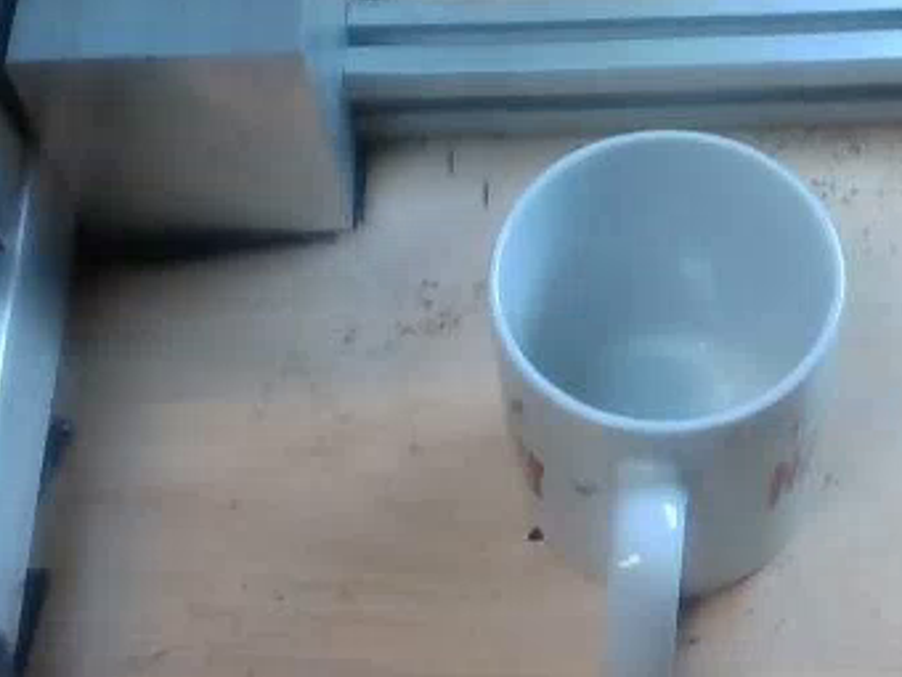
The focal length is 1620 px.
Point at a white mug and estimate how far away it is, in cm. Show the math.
Pixel: (664, 266)
Endpoints: (647, 135), (708, 590)
Size in the image = sqrt((708 - 647)**2 + (590 - 135)**2) = 459 px
True size ~ 11.9 cm
Distance = focal length * true size / size in the image = 1620 * 11.9 / 459 = 42.0 cm
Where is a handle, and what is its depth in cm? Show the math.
Pixel: (648, 524)
Endpoints: (607, 585), (679, 589)
Size in the image = sqrt((679 - 607)**2 + (589 - 585)**2) = 72 px
True size ~ 1.6 cm
Distance = focal length * true size / size in the image = 1620 * 1.6 / 72 = 36.0 cm
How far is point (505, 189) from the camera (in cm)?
50.0
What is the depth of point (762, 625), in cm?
43.0
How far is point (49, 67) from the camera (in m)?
0.424
